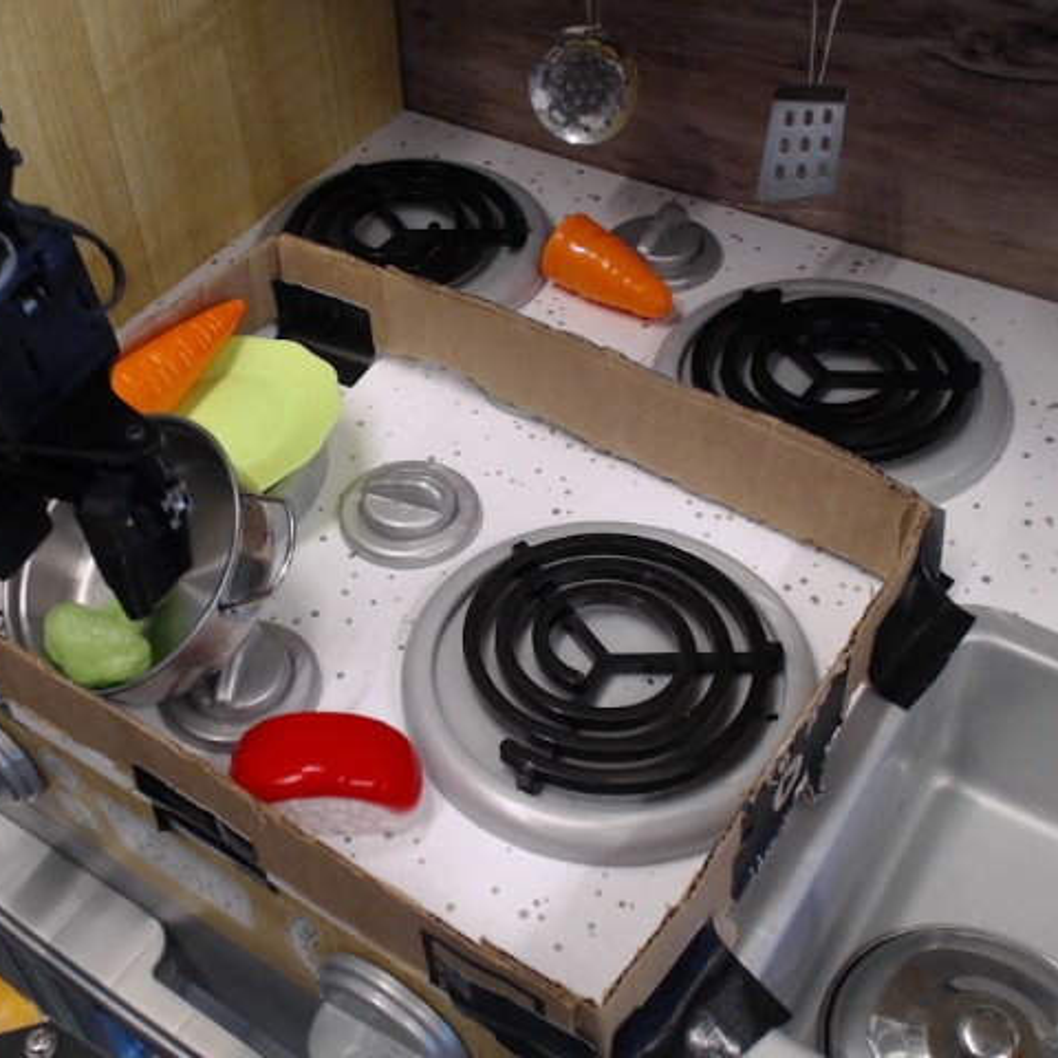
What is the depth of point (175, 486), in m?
0.364
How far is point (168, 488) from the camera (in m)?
0.364
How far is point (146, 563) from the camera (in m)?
0.390
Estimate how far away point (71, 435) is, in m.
0.358
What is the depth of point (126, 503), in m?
0.362
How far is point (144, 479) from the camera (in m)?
0.359
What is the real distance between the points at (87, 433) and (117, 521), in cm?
2.5
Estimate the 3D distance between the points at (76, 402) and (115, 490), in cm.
2.9
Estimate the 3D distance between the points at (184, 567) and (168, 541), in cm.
1.2
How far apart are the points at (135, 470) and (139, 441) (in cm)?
1.4
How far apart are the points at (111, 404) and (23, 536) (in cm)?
8.2
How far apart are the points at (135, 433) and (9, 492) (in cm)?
8.2
